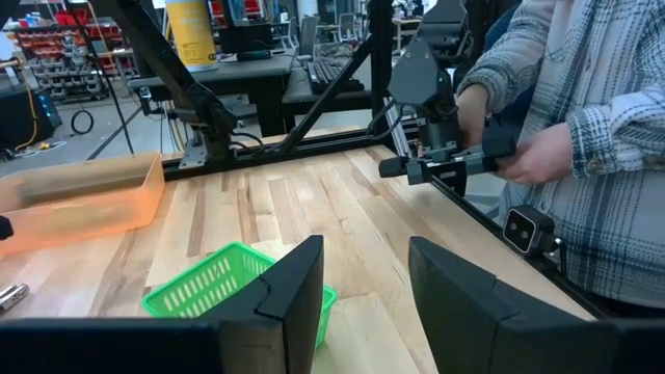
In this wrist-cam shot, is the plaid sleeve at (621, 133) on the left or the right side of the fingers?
right
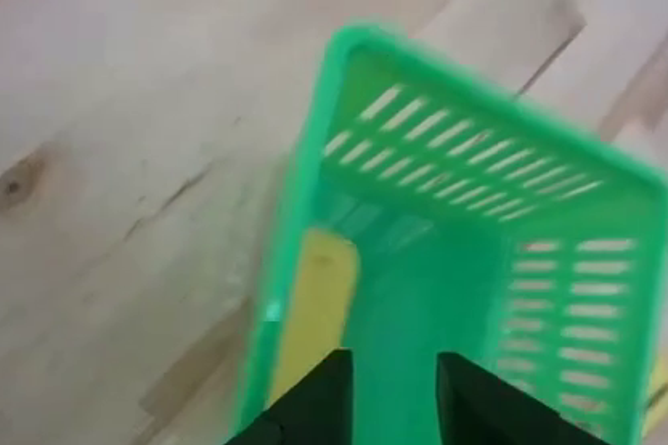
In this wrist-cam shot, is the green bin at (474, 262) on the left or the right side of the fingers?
right
